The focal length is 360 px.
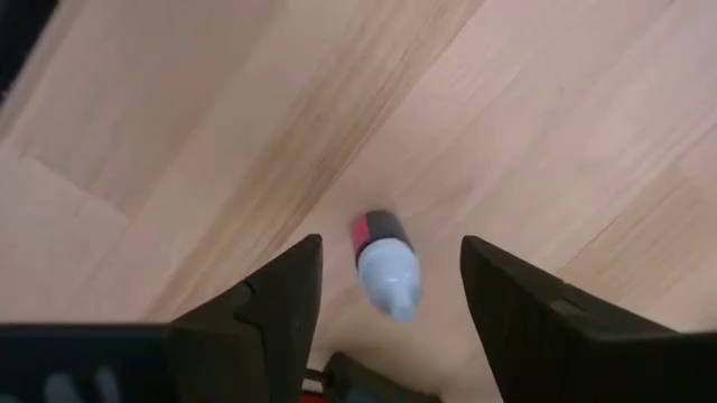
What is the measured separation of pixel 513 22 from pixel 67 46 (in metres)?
0.131

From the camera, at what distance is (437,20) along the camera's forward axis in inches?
4.28

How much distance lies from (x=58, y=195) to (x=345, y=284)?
0.099m

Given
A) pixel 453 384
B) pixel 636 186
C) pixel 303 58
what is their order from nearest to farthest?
pixel 303 58, pixel 636 186, pixel 453 384

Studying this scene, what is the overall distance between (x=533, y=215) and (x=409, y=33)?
0.078 metres

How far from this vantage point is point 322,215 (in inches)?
4.92

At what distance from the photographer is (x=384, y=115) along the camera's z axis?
11.6 centimetres

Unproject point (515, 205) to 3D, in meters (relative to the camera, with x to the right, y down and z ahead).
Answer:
(0.057, 0.001, 0.130)

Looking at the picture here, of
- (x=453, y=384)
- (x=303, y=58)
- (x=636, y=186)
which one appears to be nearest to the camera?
(x=303, y=58)

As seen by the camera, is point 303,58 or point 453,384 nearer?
point 303,58

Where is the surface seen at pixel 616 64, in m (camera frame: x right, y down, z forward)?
(0.085, -0.045, 0.118)

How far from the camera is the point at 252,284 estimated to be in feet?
0.244

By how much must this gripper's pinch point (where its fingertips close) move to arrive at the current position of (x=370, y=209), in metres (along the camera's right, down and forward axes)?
(-0.006, -0.016, 0.017)

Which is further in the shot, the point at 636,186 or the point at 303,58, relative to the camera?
the point at 636,186

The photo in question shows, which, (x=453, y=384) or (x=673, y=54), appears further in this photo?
(x=453, y=384)

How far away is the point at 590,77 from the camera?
0.388ft

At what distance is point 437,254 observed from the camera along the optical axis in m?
0.134

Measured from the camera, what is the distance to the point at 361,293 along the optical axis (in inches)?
5.36

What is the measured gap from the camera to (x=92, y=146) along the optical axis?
0.111 m

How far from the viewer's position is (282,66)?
0.357 feet

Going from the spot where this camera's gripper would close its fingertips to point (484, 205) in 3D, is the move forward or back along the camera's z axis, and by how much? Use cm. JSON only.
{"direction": "forward", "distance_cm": 2.0}

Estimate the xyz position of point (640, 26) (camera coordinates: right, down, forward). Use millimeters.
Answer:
(90, -56, 115)

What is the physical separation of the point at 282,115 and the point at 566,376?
97 millimetres

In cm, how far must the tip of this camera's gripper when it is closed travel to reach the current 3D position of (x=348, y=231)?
2.4

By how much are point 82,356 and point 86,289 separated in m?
0.116

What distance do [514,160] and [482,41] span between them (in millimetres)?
41

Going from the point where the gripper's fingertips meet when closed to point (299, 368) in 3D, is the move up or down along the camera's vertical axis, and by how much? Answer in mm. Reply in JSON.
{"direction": "down", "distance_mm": 22}
